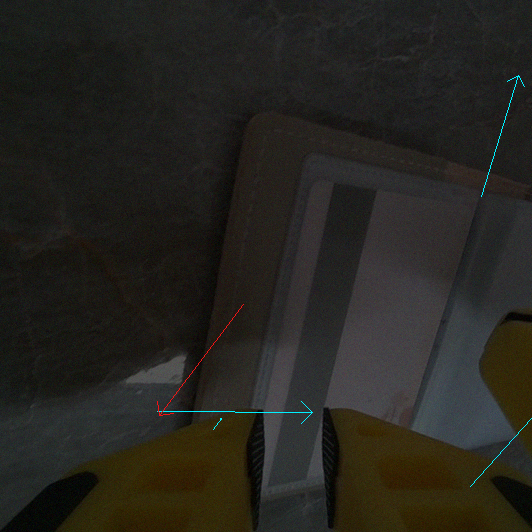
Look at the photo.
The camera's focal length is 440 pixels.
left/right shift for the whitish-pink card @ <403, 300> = right 32 mm
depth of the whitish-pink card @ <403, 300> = 126 mm
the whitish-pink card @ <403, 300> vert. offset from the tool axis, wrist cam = up 9 mm
